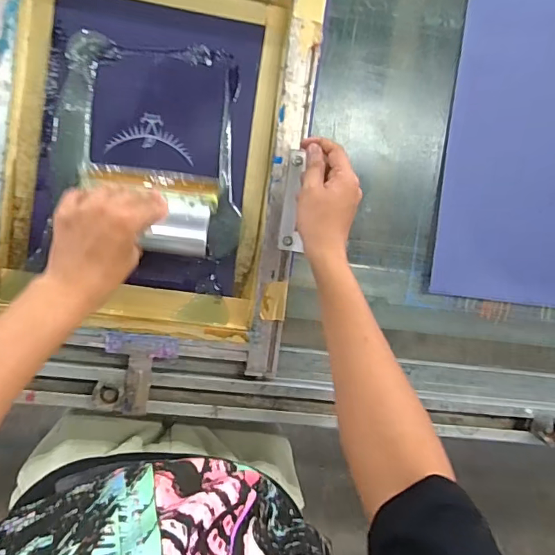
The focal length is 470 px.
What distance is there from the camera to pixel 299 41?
1.833 feet

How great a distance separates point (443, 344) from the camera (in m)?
1.490

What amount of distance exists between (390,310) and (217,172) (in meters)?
0.293

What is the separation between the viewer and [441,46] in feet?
2.061

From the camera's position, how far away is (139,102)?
0.559m

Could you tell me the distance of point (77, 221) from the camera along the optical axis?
433 millimetres

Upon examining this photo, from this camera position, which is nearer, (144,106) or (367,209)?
(144,106)

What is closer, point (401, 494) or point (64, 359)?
point (401, 494)

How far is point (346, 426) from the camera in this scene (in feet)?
1.476

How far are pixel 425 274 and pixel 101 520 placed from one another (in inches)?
18.98

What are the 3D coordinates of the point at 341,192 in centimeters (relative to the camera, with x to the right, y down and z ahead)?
(6.7, -9.0, 49.6)

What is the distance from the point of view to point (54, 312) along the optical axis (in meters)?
0.397

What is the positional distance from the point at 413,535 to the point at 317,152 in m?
0.381

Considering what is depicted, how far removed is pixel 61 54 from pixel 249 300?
1.205ft

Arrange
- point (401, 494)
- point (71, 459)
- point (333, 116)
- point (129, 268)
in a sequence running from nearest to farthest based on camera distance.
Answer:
point (401, 494), point (129, 268), point (71, 459), point (333, 116)

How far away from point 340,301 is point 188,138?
278 millimetres

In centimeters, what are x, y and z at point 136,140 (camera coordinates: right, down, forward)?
(-17.2, -16.8, 56.4)

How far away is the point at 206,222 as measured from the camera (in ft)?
1.734

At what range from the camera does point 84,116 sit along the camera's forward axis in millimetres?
548

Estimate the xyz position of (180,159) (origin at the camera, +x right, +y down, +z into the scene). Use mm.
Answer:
(-120, -147, 576)

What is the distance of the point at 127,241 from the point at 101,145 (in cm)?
18.0

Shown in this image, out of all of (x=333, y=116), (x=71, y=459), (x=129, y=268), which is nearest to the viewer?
(x=129, y=268)

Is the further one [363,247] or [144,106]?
[363,247]
